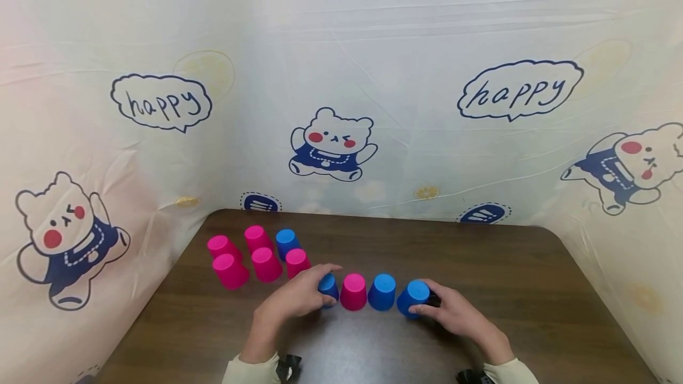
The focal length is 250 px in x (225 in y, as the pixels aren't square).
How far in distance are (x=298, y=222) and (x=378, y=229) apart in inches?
9.24

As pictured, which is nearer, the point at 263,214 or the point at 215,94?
the point at 215,94

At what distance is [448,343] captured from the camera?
1.632 feet

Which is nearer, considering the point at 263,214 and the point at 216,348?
the point at 216,348

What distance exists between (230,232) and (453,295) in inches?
22.05

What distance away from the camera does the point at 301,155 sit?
567mm

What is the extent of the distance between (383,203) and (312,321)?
356 mm

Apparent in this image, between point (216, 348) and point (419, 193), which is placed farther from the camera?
point (419, 193)

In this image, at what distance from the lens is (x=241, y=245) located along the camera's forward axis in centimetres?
64.5

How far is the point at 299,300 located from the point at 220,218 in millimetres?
483

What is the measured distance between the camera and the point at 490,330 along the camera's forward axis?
1.346 feet

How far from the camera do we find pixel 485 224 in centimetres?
74.2

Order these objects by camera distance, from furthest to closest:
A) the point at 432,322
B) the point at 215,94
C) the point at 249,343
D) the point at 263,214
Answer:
1. the point at 263,214
2. the point at 432,322
3. the point at 215,94
4. the point at 249,343

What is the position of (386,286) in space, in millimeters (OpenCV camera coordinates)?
(70, 209, 495)

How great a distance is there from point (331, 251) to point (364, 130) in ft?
1.164

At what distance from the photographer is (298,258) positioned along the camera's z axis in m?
0.542

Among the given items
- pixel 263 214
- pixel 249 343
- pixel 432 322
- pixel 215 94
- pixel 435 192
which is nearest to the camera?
pixel 249 343

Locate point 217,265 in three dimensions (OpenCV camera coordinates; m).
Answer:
(-0.280, 0.174, 0.529)

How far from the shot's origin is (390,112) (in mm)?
464

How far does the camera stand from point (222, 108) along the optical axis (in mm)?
479

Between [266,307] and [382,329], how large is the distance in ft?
0.821

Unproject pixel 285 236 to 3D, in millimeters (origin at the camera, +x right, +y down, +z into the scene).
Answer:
(-153, 118, 590)

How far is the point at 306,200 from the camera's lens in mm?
715
